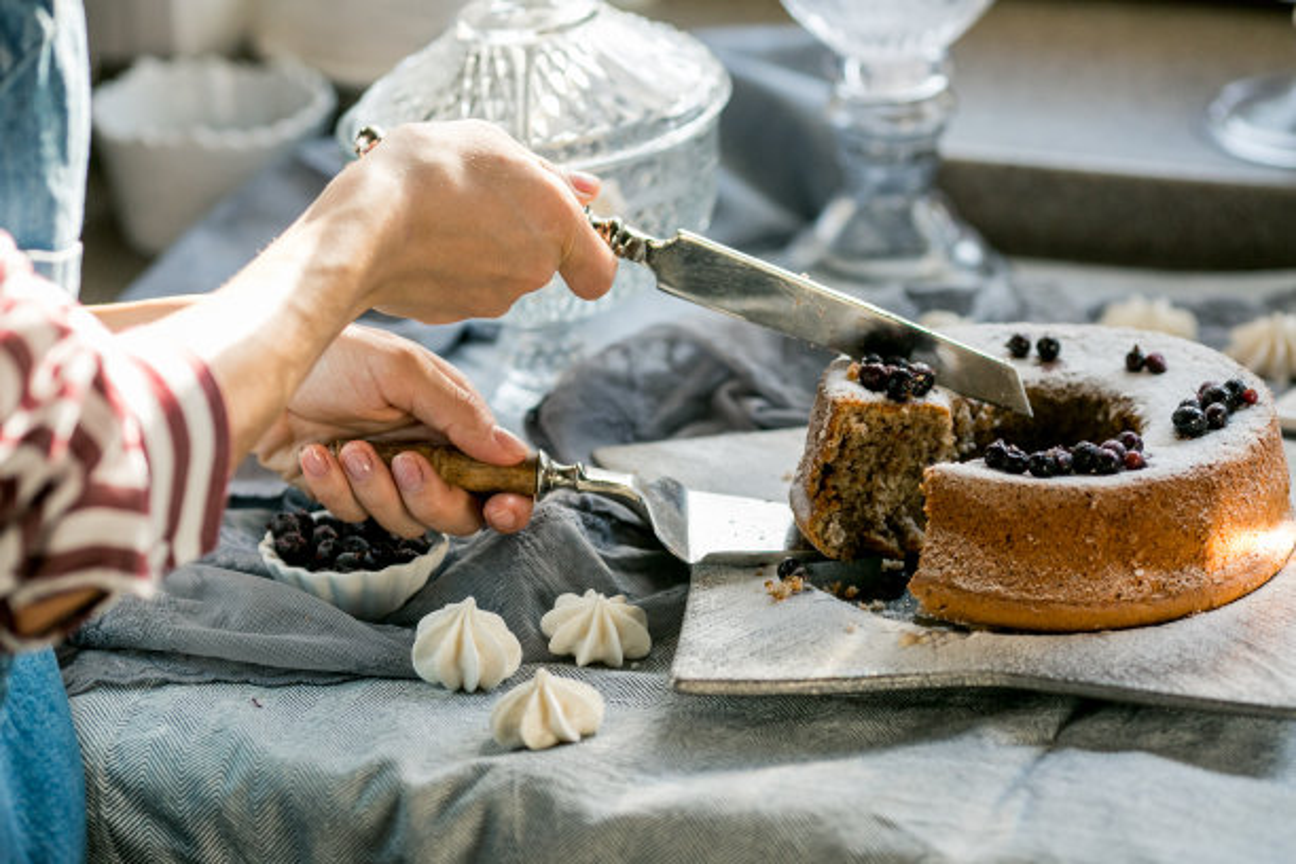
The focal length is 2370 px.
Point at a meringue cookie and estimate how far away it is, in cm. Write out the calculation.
Pixel: (547, 712)
Endpoints: (492, 723), (602, 702)
Size in the image = √((602 − 492)² + (723 − 702)²) = 112 px
True size ≈ 4.6 cm
Distance from the camera = focal length × true size / size in the image = 2370 × 4.6 / 112 = 97.3 cm
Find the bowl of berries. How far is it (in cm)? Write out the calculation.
Pixel: (350, 560)
Endpoints: (259, 545), (430, 574)
Size in the image = √((430 − 259)² + (574 − 545)²) = 173 px
True size ≈ 8.0 cm
Distance from the camera = focal length × true size / size in the image = 2370 × 8.0 / 173 = 109.6 cm
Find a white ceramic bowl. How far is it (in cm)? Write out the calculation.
Pixel: (198, 134)
Endpoints: (109, 178), (320, 75)
Size in the image = √((320 − 109)² + (178 − 75)²) = 235 px
True size ≈ 15.4 cm
Distance from the camera = focal length × true size / size in the image = 2370 × 15.4 / 235 = 155.3 cm
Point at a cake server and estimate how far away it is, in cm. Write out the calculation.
Pixel: (649, 500)
Endpoints: (331, 445), (793, 538)
Size in the image = √((793 − 331)² + (538 − 445)²) = 471 px
True size ≈ 21.5 cm
Distance from the camera = focal length × true size / size in the image = 2370 × 21.5 / 471 = 108.2 cm
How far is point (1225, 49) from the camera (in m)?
1.71
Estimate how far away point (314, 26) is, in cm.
165.1
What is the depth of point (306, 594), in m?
1.06
